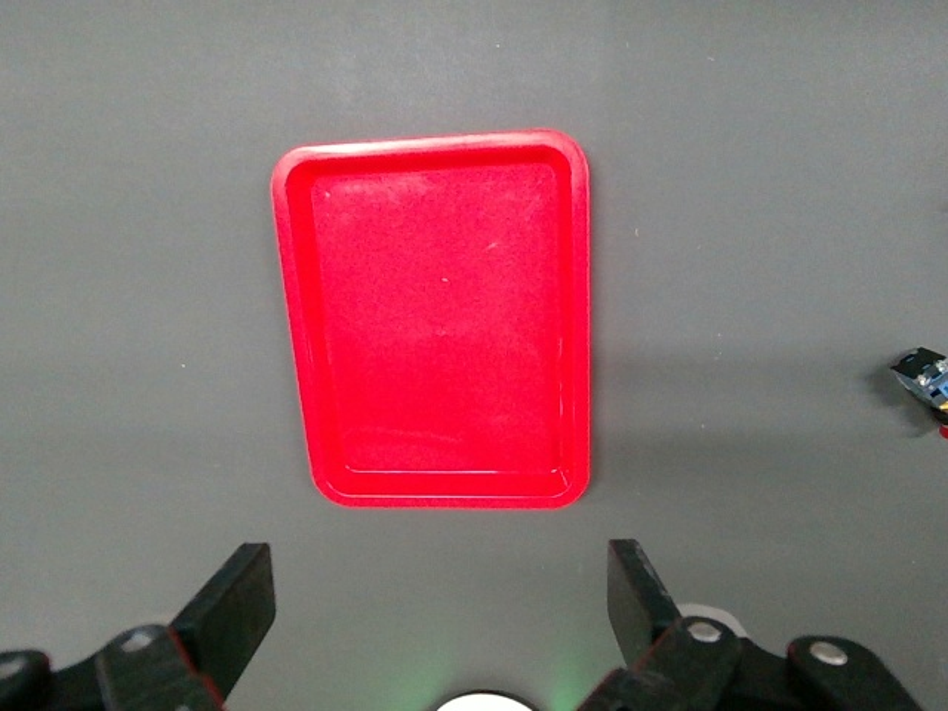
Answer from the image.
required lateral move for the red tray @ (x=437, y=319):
Left
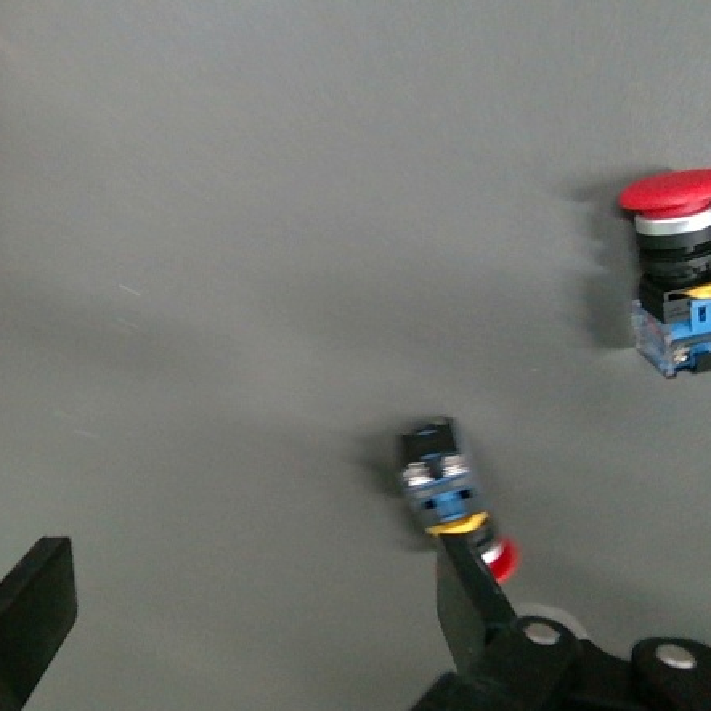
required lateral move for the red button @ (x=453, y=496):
Right
